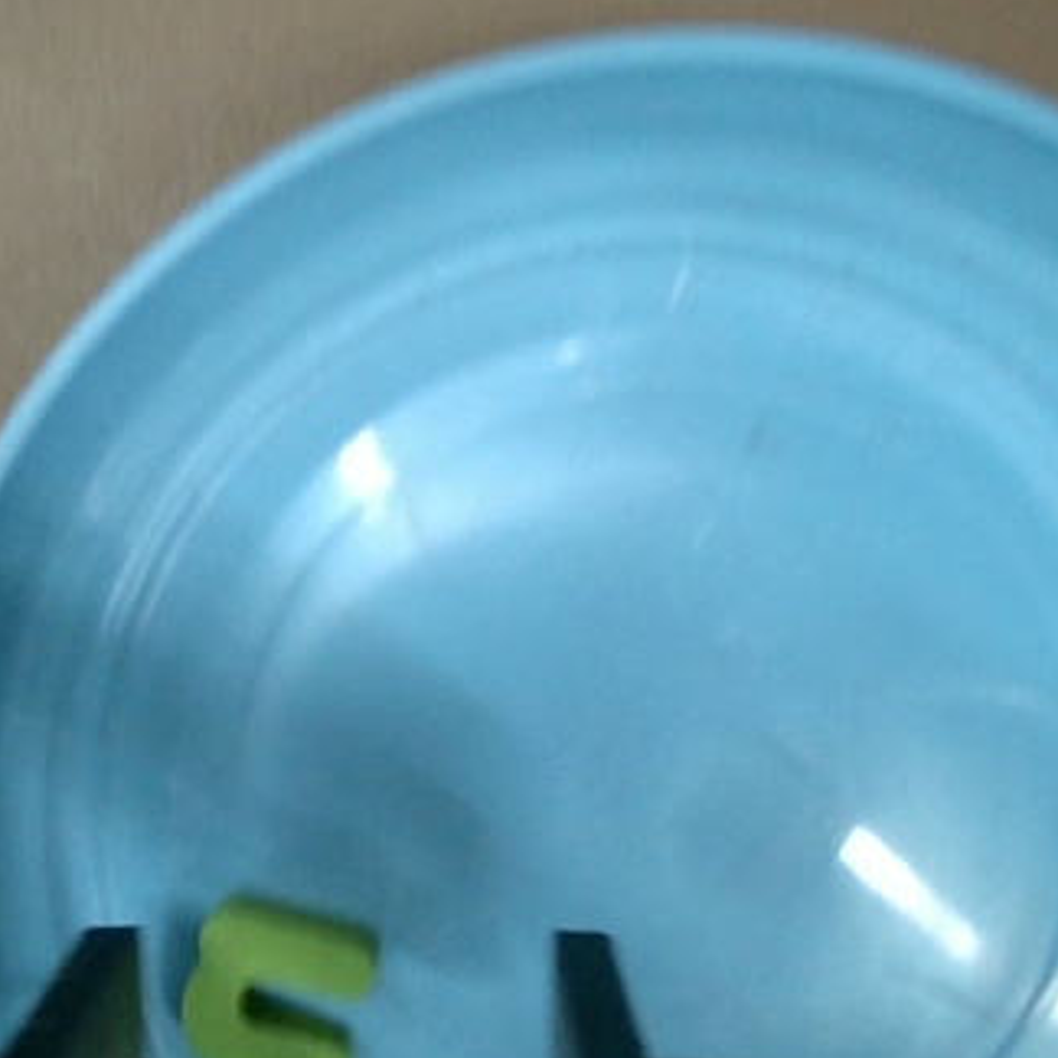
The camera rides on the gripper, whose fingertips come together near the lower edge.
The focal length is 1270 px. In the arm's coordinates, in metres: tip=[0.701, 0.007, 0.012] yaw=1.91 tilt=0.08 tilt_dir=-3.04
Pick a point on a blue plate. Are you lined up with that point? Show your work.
Blue plate: pixel (733, 501)
Going straight down, the gripper lands at: (345, 1017)
Gap right in the picture ≈ 0.055 m
Gap up in the picture ≈ 0.069 m
Picture right, in the arm's axes = (cos(yaw), sin(yaw)) = (cos(1.91), sin(1.91)) = (-0.333, 0.943)
Picture up, in the arm's axes = (-sin(yaw), cos(yaw)) = (-0.943, -0.333)
Move = gap right · picture right + gap up · picture up = 0.055 · (-0.333, 0.943) + 0.069 · (-0.943, -0.333) = (-0.083, 0.029) m
Goal = tip + move = (0.701, 0.007) + (-0.083, 0.029) = (0.618, 0.036) m
Length of the move = √((-0.083)² + 0.029²) = 0.088 m
Lined up (within 0.02 m)? 0.088 ≥ 0.02, so no
